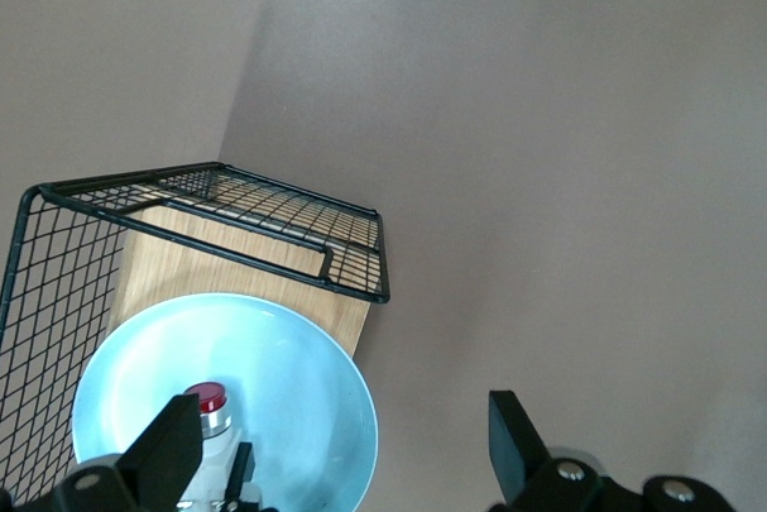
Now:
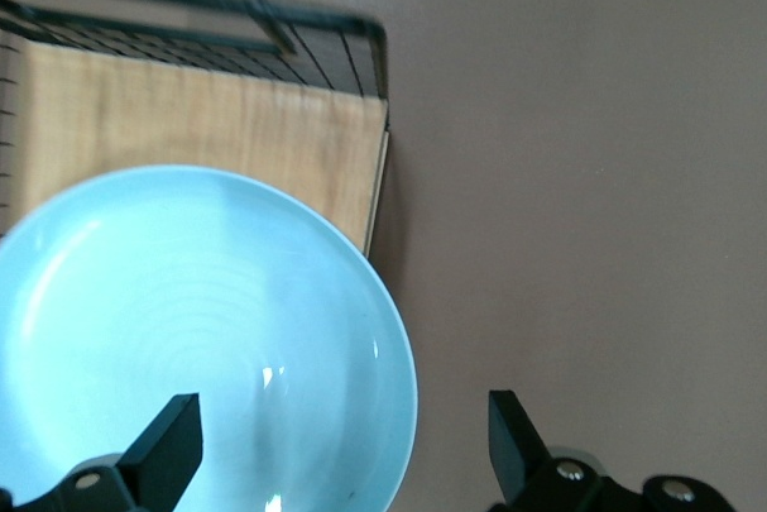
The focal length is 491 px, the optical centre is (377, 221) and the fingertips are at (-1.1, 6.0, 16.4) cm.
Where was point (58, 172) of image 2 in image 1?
[148, 288]
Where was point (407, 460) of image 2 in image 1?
[369, 482]
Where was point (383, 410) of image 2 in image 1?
[355, 452]
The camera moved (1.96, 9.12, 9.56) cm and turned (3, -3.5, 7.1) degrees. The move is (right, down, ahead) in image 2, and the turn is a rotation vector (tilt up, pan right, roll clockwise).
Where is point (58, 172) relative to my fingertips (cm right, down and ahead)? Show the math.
Same point in image 1: (148, 288)
Lens distortion: small
Corrected for the turn = (148, 288) rotated by (-3, 3.5, -7.1) degrees = (193, 338)
Parallax in y = 338 - 172 = 166 px
Pixels from centre = 338 - 221 = 117 px
Depth = (focal length × move down - pixels from centre × move ahead) / parallax = (491 × 9.12 - 117 × 9.56) / 166 = (4477.92 - 1118.52) / 166 = 3359.4 / 166 = 20.2 cm
Right of the camera ≈ -13.3 cm
Down from the camera ≈ -2.1 cm
Offset = (right, down, depth) - fingertips = (-13.3, -2.1, 20.2) - (-1.1, 6.0, 16.4) = (-12.2, -8.1, 3.8) cm
Is that point where the fingertips would close? no
